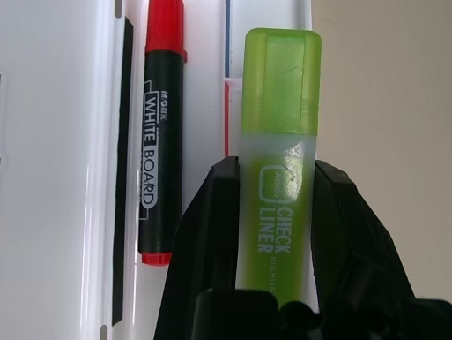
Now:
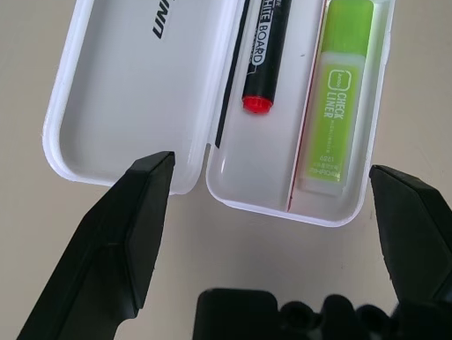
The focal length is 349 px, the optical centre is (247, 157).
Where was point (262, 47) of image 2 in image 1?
[151, 181]
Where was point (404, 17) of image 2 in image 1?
[327, 109]
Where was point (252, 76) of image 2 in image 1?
[145, 223]
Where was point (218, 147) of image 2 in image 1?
[118, 321]
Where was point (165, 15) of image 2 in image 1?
out of view
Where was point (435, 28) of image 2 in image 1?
[366, 120]
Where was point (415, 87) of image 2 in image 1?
hidden
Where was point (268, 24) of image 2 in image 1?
[154, 148]
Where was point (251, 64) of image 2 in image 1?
[142, 205]
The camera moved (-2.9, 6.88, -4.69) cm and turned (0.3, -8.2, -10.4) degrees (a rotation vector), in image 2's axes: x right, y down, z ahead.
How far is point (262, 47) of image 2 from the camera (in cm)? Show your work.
Match in image 1: (151, 181)
Lens distortion: small
With the camera's turn undone = (151, 181) rotated by (-0.3, 8.2, 10.4) degrees = (200, 169)
Parallax in y = 169 - 47 = 122 px
Pixels from centre = 169 - 157 = 12 px
Depth = (focal length × move down - pixels from centre × move ahead) / parallax = (349 × 6.88 - 12 × (-4.69)) / 122 = (2401.12 - (-56.28)) / 122 = 2457.4 / 122 = 20.1 cm
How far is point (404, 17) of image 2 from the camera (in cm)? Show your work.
Match in image 1: (327, 109)
Lens distortion: small
With the camera's turn undone = (327, 109) rotated by (-0.3, 8.2, 10.4) degrees = (389, 129)
Parallax in y = 129 - 17 = 112 px
Pixels from centre = 129 - 157 = -28 px
Depth = (focal length × move down - pixels from centre × move ahead) / parallax = (349 × 6.88 - (-28) × (-4.69)) / 112 = (2401.12 - 131.32) / 112 = 2269.8 / 112 = 20.3 cm
